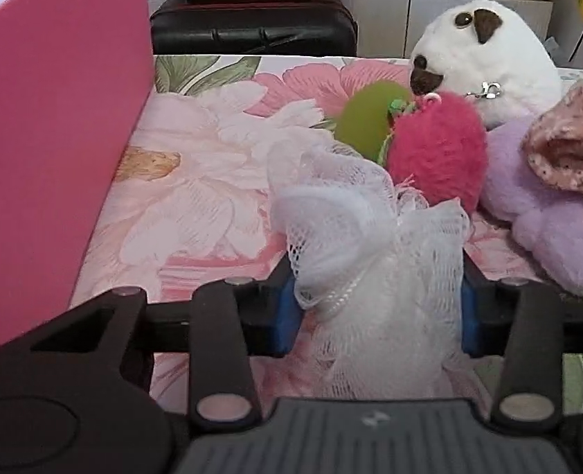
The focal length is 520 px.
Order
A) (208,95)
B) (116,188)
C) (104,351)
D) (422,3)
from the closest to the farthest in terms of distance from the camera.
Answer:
(104,351)
(116,188)
(208,95)
(422,3)

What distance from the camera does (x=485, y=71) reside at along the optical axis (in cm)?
22.2

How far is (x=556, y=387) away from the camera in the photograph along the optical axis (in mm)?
65

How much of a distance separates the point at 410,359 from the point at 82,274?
5.30 inches

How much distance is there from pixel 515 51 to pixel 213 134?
0.530ft

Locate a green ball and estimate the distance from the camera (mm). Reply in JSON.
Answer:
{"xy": [366, 117], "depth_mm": 228}

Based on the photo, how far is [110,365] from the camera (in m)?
0.08

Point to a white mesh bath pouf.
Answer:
(366, 236)

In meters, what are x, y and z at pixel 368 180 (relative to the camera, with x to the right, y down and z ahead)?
(0.022, -0.016, 0.145)

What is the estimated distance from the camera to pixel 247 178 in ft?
0.80

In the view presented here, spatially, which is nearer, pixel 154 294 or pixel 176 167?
pixel 154 294

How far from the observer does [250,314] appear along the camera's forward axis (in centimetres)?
10.9

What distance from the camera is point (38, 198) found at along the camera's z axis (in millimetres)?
160

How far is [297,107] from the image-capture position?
292 mm

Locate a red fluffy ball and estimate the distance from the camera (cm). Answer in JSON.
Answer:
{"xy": [437, 152], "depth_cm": 17.9}

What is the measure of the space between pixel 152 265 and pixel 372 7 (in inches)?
34.85

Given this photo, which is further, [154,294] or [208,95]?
[208,95]

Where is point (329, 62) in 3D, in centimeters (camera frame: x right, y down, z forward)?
(2.5, -11.9, 33.8)

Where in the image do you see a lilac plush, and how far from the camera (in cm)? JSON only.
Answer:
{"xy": [545, 217], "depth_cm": 18.6}

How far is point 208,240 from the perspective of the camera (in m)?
0.21

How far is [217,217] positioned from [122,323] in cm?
13.4
